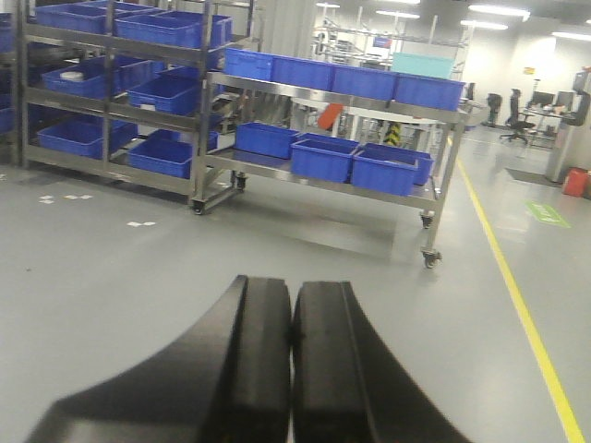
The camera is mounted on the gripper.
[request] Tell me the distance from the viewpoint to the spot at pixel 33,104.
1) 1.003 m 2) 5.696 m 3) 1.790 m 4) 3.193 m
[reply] 4) 3.193 m
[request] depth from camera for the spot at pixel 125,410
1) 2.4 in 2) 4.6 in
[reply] 1) 2.4 in
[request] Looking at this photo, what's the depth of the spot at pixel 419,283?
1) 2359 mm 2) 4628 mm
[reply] 1) 2359 mm
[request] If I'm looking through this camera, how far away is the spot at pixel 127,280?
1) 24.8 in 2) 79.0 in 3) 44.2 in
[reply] 2) 79.0 in
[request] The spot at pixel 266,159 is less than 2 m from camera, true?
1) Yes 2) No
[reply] 2) No
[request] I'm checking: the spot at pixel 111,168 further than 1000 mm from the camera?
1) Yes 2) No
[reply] 1) Yes
